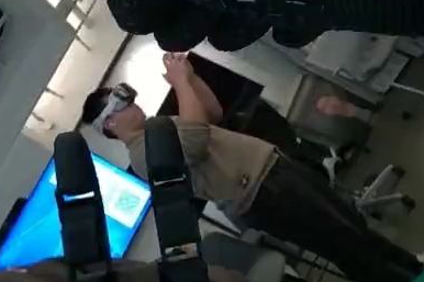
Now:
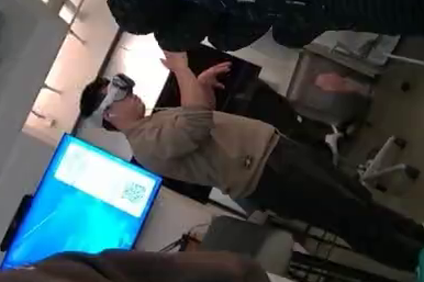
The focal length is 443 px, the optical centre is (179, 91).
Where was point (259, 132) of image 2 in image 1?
[258, 150]
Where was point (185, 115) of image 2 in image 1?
[183, 130]
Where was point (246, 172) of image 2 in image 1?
[242, 191]
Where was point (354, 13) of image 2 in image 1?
on the gripper
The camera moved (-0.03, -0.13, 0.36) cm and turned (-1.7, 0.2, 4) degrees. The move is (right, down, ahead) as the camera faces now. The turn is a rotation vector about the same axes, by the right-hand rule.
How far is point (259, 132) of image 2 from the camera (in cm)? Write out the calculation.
In image 1: (258, 150)
Lens distortion: small
Without the rotation = (258, 150) rotated by (1.7, -0.2, -4) degrees = (260, 131)
Parallax in x = 260 − 259 = 1 px, too small to triangulate
Depth by eye ≈ 138.8 cm
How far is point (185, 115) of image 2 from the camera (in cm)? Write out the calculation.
In image 1: (183, 130)
Lens distortion: small
Without the rotation = (183, 130) rotated by (1.7, -0.2, -4) degrees = (184, 116)
Parallax in x = 184 − 185 = -1 px, too small to triangulate
Depth by eye ≈ 130.9 cm
